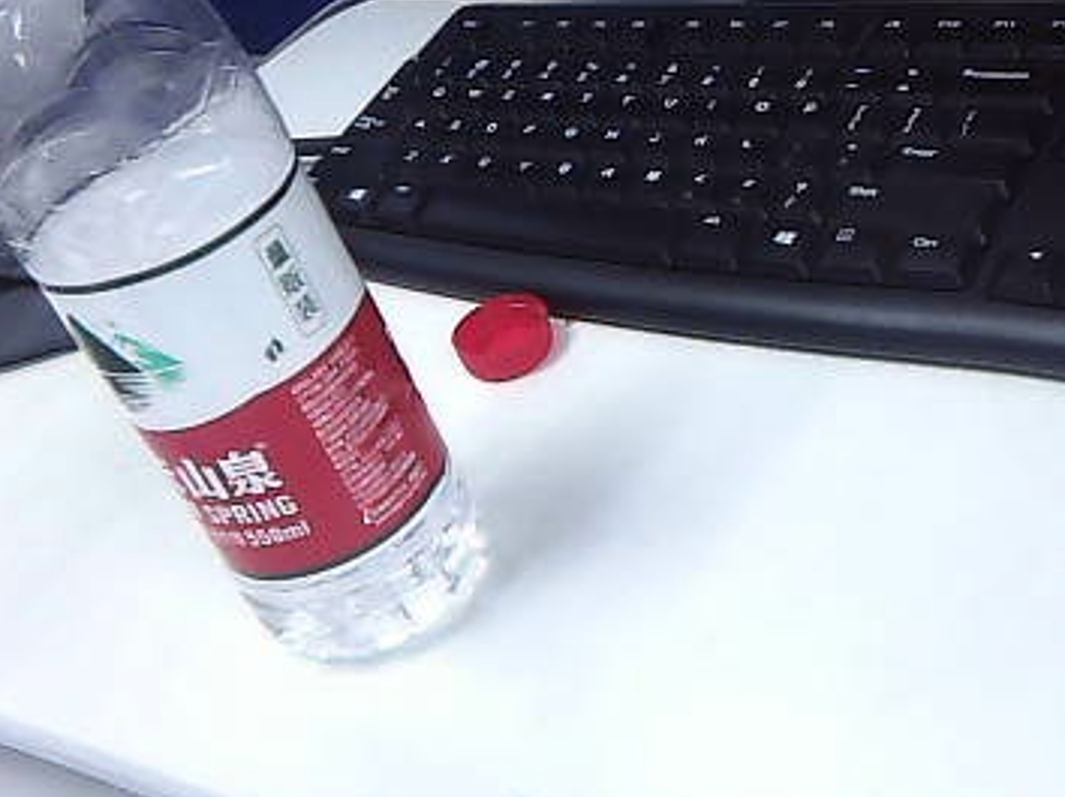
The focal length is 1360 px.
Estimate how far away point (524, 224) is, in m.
0.47
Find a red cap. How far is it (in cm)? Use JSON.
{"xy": [503, 338], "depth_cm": 44.6}
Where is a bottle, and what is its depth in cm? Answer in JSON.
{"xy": [209, 245], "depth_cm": 28.3}
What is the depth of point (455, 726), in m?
0.33
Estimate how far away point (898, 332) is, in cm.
38.8
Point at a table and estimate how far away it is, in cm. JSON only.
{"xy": [988, 600], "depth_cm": 31.9}
